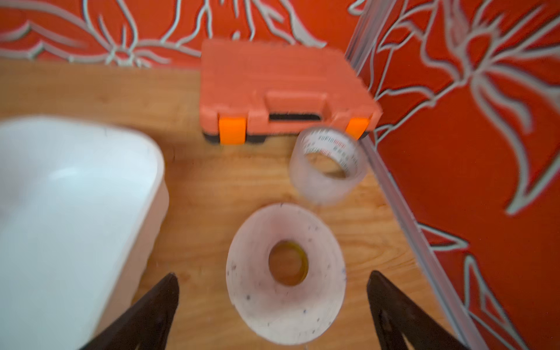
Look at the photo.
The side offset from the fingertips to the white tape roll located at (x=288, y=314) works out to 0.5 inches right.
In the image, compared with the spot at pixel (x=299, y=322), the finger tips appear higher.
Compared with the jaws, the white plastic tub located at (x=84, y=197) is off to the left.
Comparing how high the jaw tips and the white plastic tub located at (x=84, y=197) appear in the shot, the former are lower.
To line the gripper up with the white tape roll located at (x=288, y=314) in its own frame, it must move 4.2 inches down.
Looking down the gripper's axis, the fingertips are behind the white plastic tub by 4.3 inches.
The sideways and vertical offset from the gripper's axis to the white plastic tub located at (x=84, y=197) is 7.9 inches left and 1.1 inches down.
